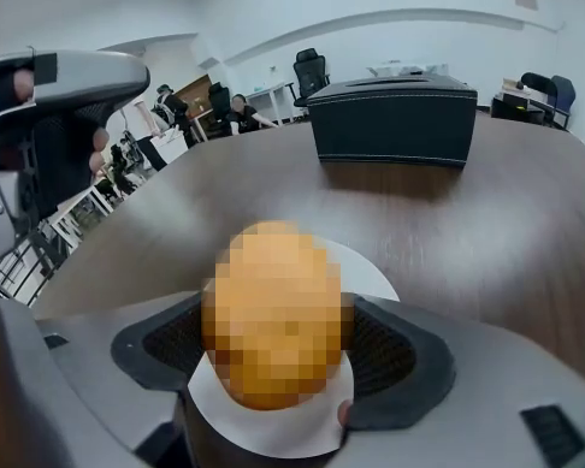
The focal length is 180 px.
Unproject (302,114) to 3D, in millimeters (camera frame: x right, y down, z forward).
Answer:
(233, -2251, 3035)

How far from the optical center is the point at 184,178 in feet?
1.36

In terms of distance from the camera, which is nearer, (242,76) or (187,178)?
(187,178)

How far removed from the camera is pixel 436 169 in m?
0.20

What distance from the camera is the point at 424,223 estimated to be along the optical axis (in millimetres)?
158

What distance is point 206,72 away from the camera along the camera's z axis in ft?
8.88

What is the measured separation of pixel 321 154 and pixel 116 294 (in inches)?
15.07

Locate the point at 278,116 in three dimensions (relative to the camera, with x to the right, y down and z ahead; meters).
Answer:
(-0.206, -1.972, 2.671)

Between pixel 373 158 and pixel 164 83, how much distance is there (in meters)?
5.62

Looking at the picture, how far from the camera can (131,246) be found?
26.7cm

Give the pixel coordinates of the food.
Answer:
(281,308)

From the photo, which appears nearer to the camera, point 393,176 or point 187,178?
point 393,176

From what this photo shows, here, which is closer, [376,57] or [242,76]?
[376,57]

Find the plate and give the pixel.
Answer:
(373, 273)

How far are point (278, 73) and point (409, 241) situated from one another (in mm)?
3703

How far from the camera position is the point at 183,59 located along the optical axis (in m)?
2.48

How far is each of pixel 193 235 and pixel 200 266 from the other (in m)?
0.07

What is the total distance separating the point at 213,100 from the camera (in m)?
2.88

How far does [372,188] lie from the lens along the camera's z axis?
209 mm
